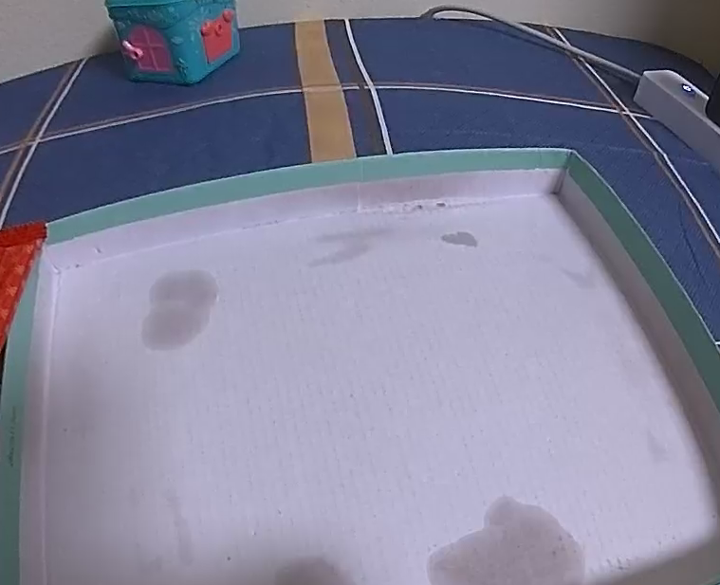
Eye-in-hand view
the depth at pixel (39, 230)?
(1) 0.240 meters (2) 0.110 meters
1
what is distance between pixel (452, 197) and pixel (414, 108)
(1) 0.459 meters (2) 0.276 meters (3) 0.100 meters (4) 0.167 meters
3
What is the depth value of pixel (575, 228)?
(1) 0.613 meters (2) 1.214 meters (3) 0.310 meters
3
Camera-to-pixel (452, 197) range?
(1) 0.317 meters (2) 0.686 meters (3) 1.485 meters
1
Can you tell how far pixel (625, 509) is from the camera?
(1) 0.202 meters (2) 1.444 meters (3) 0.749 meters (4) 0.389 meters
1
